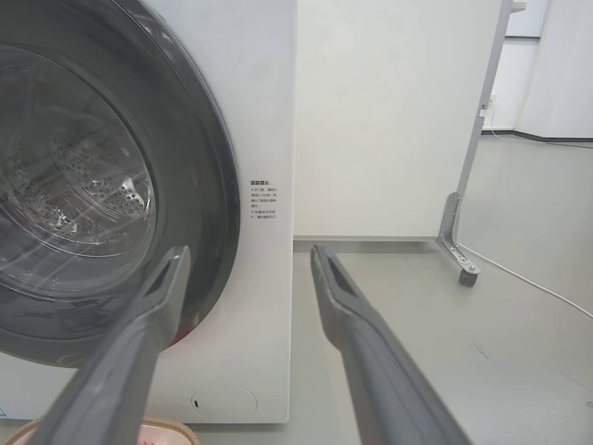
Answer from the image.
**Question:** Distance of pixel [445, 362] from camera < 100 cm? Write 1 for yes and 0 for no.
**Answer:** 1

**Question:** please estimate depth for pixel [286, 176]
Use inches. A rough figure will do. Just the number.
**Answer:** 14

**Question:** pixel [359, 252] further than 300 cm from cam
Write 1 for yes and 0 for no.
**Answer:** 0

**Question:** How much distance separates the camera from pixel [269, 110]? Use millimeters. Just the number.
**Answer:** 328

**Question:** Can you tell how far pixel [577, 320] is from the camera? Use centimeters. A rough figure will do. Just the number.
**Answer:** 87

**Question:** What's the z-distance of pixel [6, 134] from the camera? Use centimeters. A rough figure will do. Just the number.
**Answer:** 34

